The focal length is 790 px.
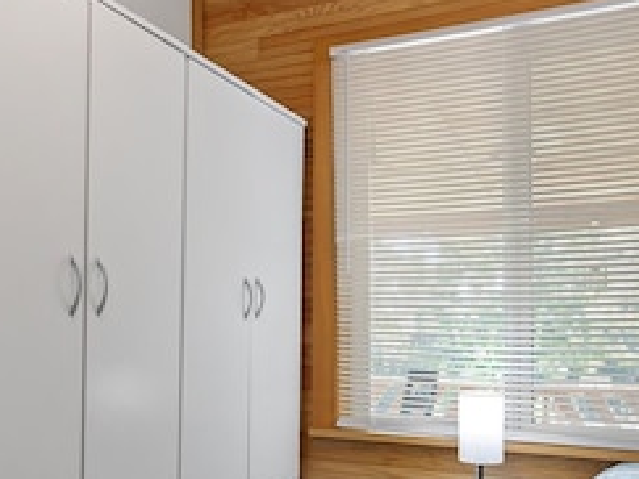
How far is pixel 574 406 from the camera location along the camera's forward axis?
264cm

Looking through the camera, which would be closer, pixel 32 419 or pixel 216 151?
pixel 32 419

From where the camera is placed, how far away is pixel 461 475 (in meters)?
2.74

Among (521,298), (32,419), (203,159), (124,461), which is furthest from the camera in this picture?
(521,298)

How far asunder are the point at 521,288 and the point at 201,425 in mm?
1196

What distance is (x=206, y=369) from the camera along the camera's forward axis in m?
2.27

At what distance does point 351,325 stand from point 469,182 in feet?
2.16

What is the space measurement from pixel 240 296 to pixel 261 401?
0.39m

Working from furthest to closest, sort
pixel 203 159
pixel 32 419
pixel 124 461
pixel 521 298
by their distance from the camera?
pixel 521 298 → pixel 203 159 → pixel 124 461 → pixel 32 419

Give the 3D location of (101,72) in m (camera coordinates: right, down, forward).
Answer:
(-0.52, -0.39, 1.86)

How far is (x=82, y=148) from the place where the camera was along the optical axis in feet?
5.82

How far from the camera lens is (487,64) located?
2.88 meters

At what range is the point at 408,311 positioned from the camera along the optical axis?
2.88 meters

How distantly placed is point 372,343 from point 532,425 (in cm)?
62

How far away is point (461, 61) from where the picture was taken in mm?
2911

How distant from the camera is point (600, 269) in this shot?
8.71ft

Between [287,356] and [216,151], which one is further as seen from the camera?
[287,356]

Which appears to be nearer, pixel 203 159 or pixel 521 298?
pixel 203 159

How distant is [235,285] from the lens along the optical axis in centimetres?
246

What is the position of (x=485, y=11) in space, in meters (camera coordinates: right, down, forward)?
(0.55, -0.76, 2.88)

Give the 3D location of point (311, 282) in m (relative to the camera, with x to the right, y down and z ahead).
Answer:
(-0.04, 0.17, 3.02)

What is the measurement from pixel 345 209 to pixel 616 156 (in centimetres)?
92

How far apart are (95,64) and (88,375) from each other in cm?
72
